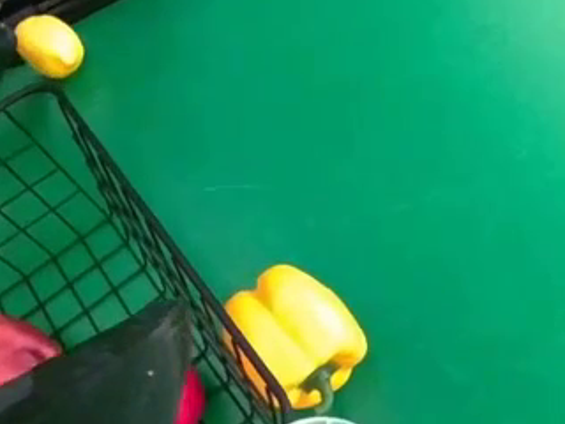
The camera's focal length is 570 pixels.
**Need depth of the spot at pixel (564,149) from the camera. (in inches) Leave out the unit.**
16.6

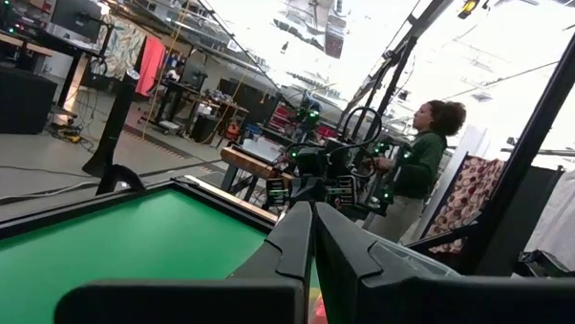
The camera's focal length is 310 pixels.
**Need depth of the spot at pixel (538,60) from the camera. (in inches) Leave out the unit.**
152.7

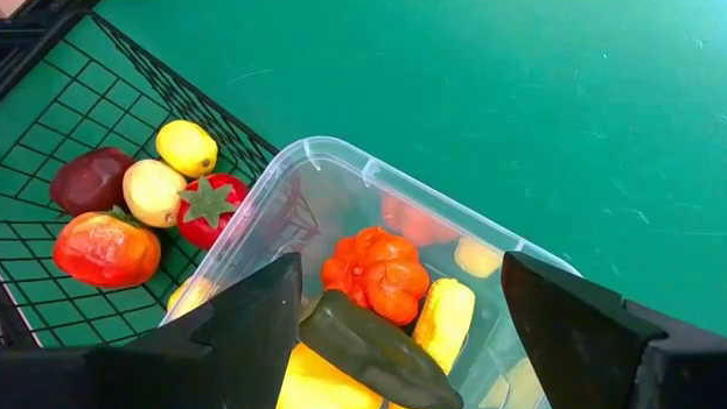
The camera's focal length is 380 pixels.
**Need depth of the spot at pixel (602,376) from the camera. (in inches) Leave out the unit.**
2.6

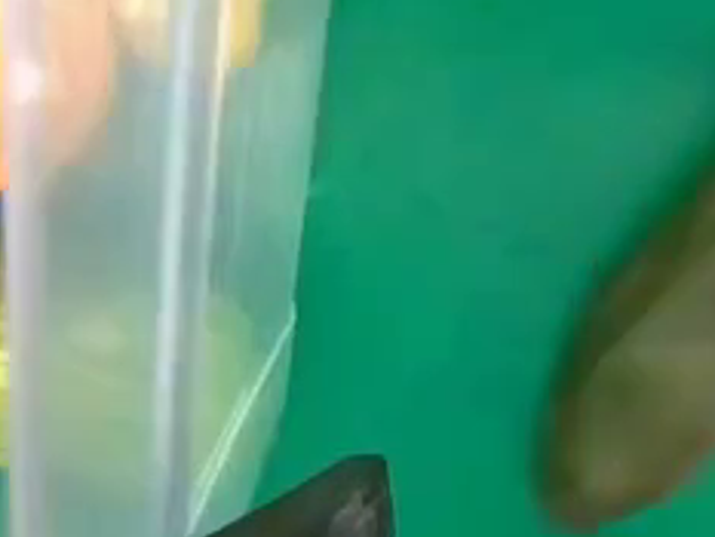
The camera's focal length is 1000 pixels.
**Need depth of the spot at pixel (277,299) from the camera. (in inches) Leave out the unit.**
9.0

